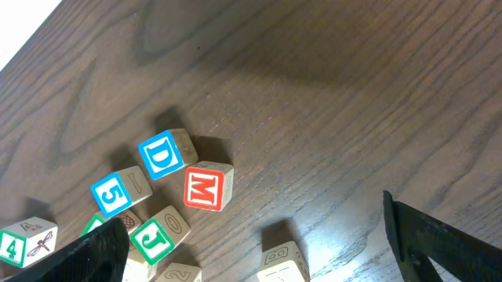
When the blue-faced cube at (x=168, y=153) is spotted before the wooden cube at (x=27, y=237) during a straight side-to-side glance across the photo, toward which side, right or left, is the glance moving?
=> left
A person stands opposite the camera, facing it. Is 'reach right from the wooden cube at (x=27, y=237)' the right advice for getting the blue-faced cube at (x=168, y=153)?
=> no
